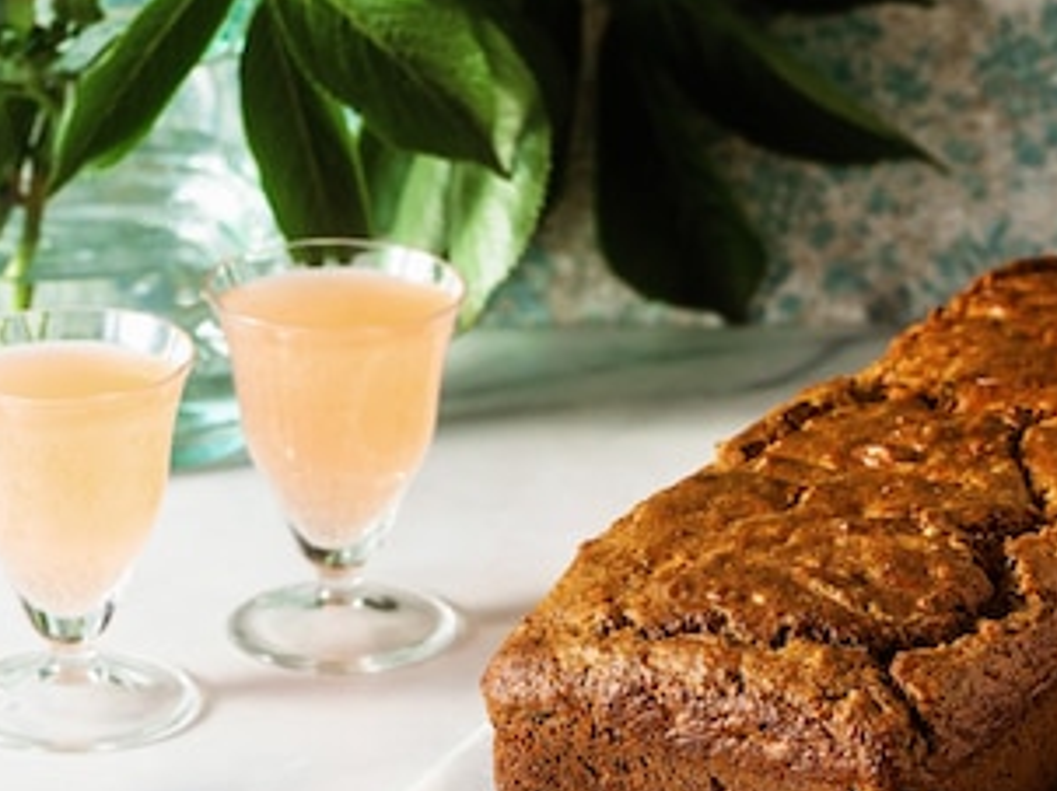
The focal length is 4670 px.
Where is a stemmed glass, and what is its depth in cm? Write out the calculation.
Pixel: (68, 512)
Edge pixels: (57, 313), (78, 747)
Size in pixels = √((78 - 57)² + (747 - 313)²) = 435 px
True size ≈ 11.2 cm
Distance from the camera = focal length × true size / size in pixels = 4670 × 11.2 / 435 = 120.2 cm
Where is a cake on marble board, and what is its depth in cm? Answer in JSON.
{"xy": [946, 596], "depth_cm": 110.2}
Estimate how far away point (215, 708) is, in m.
1.232
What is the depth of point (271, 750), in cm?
120.8
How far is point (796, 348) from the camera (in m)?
1.511
